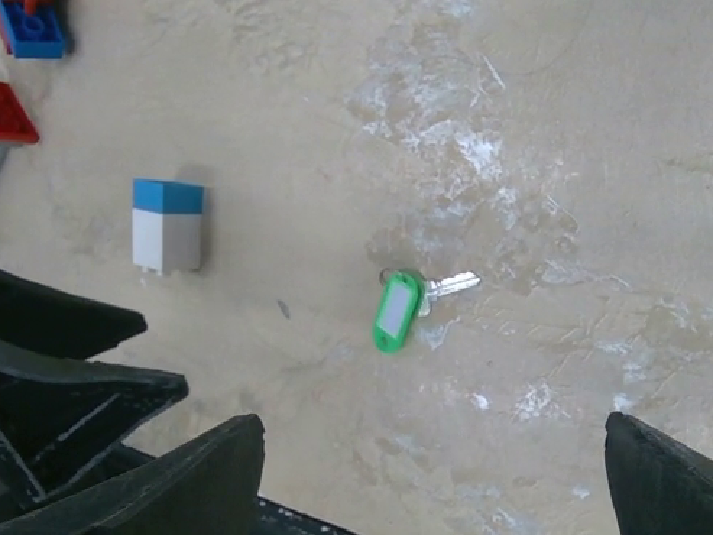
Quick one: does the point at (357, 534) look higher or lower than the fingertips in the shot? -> Lower
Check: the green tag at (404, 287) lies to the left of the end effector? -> Yes
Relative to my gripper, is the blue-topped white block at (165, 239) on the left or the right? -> Left
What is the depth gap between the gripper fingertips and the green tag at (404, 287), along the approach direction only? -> 19 cm
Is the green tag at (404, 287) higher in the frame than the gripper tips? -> Yes
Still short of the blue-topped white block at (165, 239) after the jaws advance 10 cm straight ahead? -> Yes
